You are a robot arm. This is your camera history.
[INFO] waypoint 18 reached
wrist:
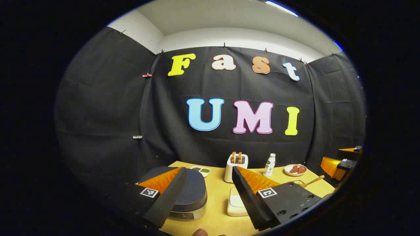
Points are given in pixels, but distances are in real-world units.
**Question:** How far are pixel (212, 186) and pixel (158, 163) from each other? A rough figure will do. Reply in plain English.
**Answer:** Close to 68 cm.

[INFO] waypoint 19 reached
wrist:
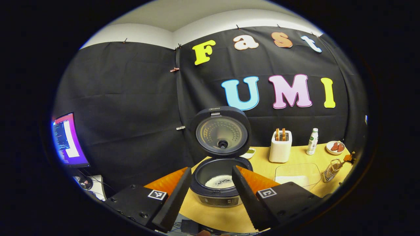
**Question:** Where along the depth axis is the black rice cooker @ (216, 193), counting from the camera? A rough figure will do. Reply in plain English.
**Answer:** Looks like 23 cm.

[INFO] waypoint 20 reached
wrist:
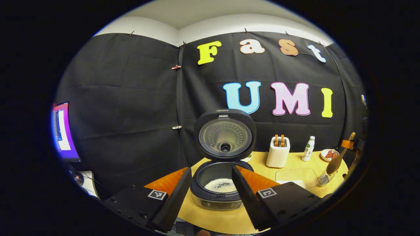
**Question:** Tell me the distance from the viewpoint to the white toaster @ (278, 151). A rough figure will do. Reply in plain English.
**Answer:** It's about 48 cm away.

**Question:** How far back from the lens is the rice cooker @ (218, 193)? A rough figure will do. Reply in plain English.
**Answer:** It's 23 cm away.

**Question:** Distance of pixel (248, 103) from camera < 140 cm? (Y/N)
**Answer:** Y.

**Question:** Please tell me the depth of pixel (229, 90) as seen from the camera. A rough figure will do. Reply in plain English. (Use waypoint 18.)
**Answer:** Roughly 89 cm.

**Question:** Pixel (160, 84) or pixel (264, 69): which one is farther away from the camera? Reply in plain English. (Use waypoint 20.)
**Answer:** Looks like pixel (160, 84).

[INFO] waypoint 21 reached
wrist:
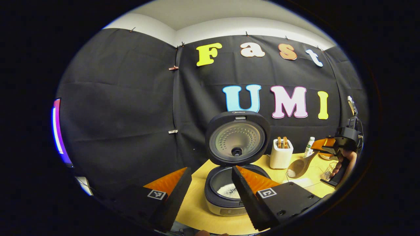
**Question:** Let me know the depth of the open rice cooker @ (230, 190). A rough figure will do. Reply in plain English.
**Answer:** It's about 35 cm away.

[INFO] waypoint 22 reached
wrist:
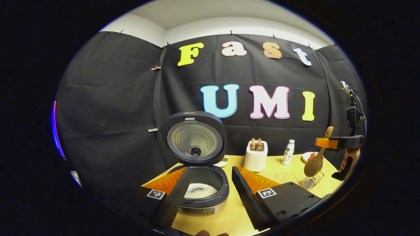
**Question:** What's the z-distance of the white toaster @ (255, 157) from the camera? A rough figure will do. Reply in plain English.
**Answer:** Depth: 51 cm.

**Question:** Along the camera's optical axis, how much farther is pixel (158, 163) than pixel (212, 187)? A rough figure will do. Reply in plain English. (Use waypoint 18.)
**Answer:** Roughly 41 cm.

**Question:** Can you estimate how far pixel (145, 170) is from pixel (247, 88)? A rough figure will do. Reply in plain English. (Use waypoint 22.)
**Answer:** About 129 cm.

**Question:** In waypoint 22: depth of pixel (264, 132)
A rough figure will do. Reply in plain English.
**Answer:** About 78 cm from the camera.

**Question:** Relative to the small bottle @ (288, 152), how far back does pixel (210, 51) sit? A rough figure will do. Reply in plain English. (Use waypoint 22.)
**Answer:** Looks like 34 cm.

